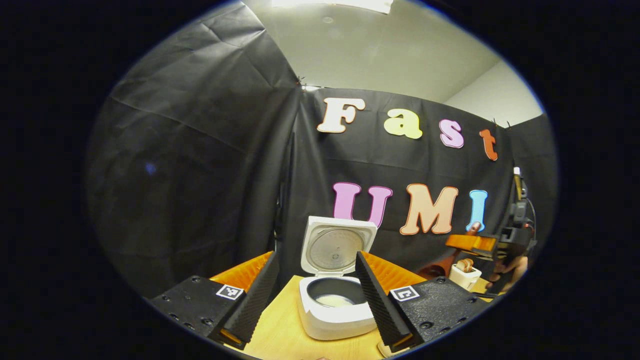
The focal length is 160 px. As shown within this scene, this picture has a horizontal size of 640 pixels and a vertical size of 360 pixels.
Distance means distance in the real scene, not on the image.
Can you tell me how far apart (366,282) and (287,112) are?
3.132ft

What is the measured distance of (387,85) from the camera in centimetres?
140.8

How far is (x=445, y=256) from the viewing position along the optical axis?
1.978ft

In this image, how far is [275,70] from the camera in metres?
0.58

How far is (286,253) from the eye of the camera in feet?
2.58

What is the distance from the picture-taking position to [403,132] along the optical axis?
0.78 meters

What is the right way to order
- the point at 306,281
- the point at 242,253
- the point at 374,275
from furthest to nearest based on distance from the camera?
1. the point at 242,253
2. the point at 306,281
3. the point at 374,275

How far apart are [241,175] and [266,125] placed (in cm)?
29.8

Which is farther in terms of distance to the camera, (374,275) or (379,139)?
(379,139)

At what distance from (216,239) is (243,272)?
47.8 cm

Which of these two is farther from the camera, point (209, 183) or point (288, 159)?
point (288, 159)

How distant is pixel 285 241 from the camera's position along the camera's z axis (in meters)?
0.80

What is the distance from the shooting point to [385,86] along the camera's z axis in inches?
56.46

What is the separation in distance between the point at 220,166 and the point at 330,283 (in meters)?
0.61

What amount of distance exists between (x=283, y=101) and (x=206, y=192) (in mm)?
695

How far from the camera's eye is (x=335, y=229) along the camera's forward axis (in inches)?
18.47

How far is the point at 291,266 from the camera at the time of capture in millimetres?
779

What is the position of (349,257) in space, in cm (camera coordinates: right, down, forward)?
(10.6, 30.4, 51.0)

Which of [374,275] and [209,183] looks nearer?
[374,275]

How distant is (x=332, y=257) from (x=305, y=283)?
0.14 metres

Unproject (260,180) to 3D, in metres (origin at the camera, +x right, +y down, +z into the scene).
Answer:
(-0.270, -0.012, 0.696)

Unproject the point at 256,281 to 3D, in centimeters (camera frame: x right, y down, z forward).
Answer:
(-4.5, 7.9, 8.6)

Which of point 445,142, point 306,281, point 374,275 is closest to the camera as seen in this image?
point 374,275
